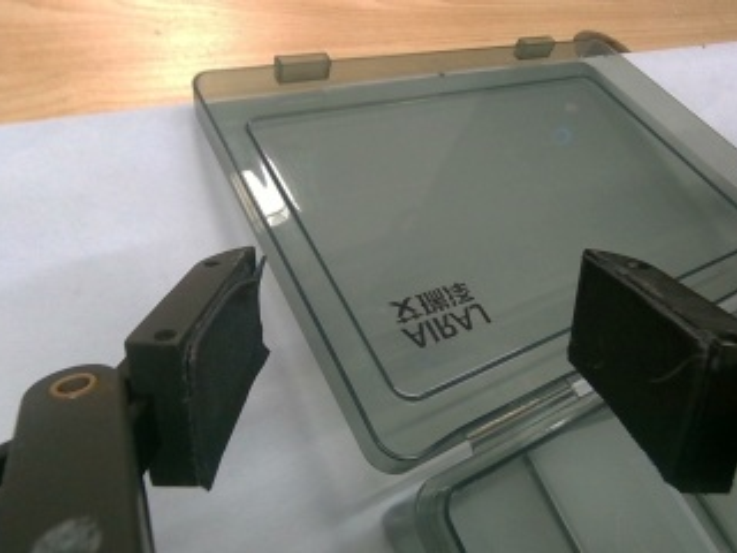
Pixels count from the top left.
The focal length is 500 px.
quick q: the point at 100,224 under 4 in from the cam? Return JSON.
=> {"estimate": false}
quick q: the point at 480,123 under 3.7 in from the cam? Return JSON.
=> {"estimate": false}
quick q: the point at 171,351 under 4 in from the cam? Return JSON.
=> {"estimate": true}
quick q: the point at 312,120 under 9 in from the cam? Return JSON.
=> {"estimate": true}
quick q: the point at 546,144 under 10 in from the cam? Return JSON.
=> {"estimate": true}
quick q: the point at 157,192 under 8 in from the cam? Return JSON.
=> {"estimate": true}
